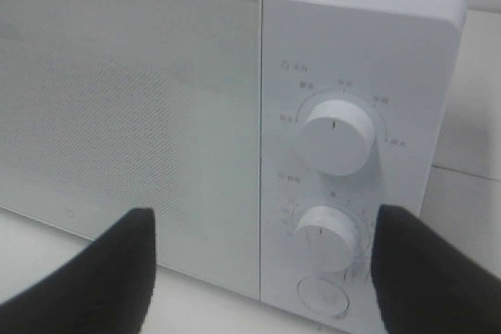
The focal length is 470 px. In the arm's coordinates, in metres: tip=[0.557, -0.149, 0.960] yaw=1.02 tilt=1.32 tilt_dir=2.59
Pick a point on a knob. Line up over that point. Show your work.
Knob: pixel (336, 137)
Going straight down, the gripper lands: below the picture
Error right in the picture ~ 0.039 m
Error up in the picture ~ 0.105 m
Picture right, in the arm's axes = (cos(yaw), sin(yaw)) = (cos(1.02), sin(1.02)) = (0.523, 0.852)
Picture up, in the arm's axes = (-sin(yaw), cos(yaw)) = (-0.852, 0.523)
Move = error right * picture right + error up * picture up = 0.039 * (0.523, 0.852) + 0.105 * (-0.852, 0.523) = (-0.069, 0.088) m
Goal = tip + move = (0.557, -0.149) + (-0.069, 0.088) = (0.488, -0.061) m
Length of the move = sqrt((-0.069)**2 + 0.088**2) = 0.112 m
Lined up already (within 0.02 m)? 0.112 >= 0.02, so no
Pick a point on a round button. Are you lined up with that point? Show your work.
Round button: pixel (324, 297)
Going straight down, the gripper lands: below the picture
Error right in the picture ~ 0.052 m
Error up in the picture ~ 0.112 m
Picture right, in the arm's axes = (cos(yaw), sin(yaw)) = (cos(1.02), sin(1.02)) = (0.523, 0.852)
Picture up, in the arm's axes = (-sin(yaw), cos(yaw)) = (-0.852, 0.523)
Move = error right * picture right + error up * picture up = 0.052 * (0.523, 0.852) + 0.112 * (-0.852, 0.523) = (-0.068, 0.103) m
Goal = tip + move = (0.557, -0.149) + (-0.068, 0.103) = (0.489, -0.046) m
Length of the move = sqrt((-0.068)**2 + 0.103**2) = 0.123 m
Lined up (within 0.02 m)? 0.123 >= 0.02, so no
